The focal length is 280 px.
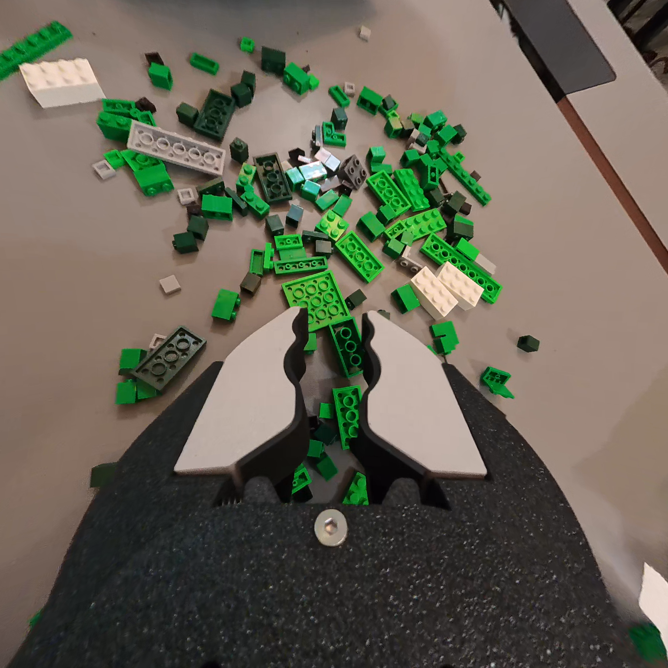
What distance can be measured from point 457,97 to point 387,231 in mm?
156

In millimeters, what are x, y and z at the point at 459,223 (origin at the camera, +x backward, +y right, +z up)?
(-199, 89, 78)

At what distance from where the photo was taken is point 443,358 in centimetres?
18.3

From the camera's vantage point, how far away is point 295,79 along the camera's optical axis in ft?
0.627

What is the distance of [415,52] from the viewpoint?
23.5cm

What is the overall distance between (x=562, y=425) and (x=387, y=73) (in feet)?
0.966

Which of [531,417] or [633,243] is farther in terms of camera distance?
[633,243]

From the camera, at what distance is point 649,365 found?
0.223 metres

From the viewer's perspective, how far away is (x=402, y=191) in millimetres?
198

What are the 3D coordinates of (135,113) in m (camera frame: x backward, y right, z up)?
(-0.163, -0.115, 0.128)

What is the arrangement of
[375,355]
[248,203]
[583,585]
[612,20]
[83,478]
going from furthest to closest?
1. [612,20]
2. [248,203]
3. [83,478]
4. [375,355]
5. [583,585]

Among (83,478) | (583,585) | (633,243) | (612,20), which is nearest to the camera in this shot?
(583,585)

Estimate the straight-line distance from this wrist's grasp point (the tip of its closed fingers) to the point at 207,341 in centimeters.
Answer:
7.0

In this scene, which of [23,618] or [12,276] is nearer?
[23,618]

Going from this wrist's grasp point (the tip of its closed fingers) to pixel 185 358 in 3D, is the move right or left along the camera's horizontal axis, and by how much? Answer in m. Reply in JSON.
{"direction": "left", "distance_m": 0.075}

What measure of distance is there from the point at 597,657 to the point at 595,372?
235mm

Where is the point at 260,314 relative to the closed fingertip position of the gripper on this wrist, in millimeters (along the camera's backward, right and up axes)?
(-18, -42, 1)

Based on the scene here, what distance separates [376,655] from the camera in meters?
0.037

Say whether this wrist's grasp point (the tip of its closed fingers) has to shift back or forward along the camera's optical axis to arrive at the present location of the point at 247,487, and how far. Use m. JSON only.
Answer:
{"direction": "back", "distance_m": 0.085}

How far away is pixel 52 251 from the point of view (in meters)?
0.142

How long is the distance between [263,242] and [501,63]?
0.954 ft

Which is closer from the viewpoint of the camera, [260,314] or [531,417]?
[260,314]

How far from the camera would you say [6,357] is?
129 millimetres

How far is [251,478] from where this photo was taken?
64 millimetres

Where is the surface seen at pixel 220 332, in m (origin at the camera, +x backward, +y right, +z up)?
(-0.154, -0.062, 0.001)

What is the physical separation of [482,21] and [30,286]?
16.43 inches

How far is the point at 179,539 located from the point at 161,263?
146 millimetres
